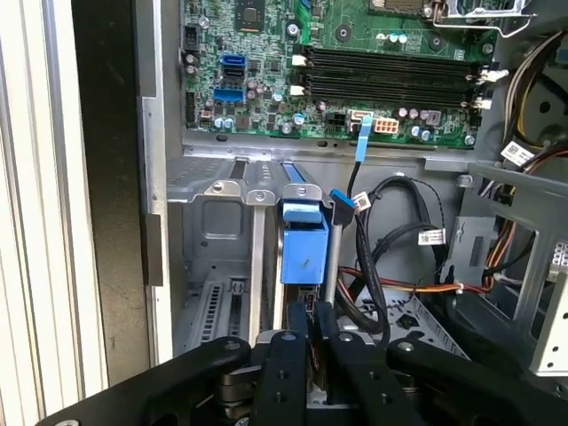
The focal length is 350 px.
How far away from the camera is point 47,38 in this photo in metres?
0.270

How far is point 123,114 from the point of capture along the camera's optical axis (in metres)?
0.126

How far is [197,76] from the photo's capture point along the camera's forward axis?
27.2cm

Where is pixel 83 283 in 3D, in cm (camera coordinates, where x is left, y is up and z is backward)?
(19.1, -6.3, -33.0)

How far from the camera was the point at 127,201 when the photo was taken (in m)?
0.135

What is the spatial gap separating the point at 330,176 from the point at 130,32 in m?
0.221

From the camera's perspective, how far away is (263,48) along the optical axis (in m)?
0.271

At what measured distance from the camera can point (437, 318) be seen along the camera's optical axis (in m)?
0.308

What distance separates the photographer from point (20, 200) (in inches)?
11.91

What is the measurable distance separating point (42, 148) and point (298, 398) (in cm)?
31.3

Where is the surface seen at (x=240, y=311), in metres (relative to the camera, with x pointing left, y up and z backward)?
(0.036, -0.076, -0.282)

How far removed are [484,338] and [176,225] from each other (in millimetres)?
249

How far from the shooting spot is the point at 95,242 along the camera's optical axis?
13.8cm

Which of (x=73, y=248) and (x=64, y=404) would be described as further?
(x=64, y=404)

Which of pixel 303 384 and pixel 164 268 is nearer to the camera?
pixel 303 384

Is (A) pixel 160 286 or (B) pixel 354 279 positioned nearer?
(A) pixel 160 286

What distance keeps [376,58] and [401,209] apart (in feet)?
0.450

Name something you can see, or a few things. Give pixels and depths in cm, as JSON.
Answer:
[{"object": "disk", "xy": [304, 248], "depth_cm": 16.4}]
